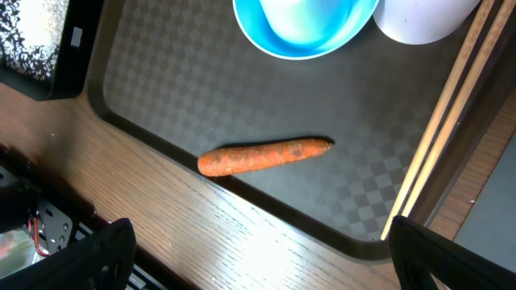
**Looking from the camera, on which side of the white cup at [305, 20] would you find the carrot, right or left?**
left

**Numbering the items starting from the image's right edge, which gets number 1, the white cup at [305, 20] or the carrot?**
the white cup

